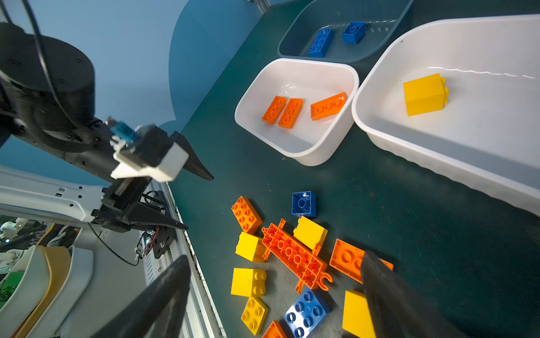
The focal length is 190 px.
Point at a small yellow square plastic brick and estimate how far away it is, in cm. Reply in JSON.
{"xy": [248, 278], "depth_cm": 27.3}
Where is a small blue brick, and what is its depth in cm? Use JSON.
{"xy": [353, 33], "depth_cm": 38.1}
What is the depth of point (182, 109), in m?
0.730
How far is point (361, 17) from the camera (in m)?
0.400
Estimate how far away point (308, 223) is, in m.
0.273
